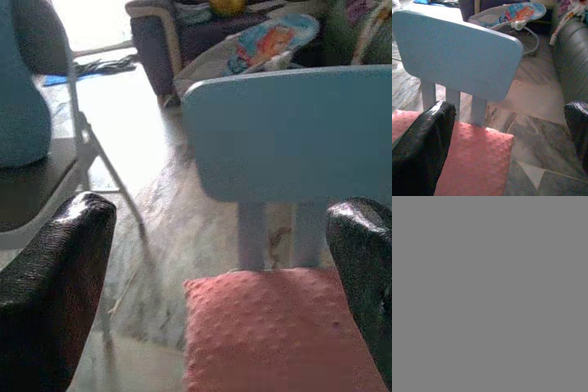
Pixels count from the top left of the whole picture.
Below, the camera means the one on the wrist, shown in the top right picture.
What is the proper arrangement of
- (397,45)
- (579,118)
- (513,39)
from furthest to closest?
1. (397,45)
2. (513,39)
3. (579,118)

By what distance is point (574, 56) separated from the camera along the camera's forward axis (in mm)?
885

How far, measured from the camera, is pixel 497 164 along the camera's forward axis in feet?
1.533

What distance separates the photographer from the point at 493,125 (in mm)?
964

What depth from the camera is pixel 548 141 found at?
0.914m

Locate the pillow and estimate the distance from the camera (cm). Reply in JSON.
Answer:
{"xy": [470, 163], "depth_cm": 44.8}

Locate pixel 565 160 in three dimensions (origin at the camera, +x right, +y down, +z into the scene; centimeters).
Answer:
(39.2, 32.7, 85.4)

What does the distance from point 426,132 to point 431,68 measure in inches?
17.40

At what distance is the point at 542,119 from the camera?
100.5 cm

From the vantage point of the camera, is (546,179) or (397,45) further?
(546,179)

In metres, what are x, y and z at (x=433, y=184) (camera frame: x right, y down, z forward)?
(-0.025, 0.038, 0.074)

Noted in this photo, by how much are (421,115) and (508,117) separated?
0.941 meters

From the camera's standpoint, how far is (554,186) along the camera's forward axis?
0.773 m

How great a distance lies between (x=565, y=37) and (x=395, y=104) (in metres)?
1.139

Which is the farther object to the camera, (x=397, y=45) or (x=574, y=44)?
(x=574, y=44)

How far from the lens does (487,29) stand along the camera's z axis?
382 mm

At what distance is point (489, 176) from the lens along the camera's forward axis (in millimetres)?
443

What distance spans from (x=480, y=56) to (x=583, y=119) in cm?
35.1
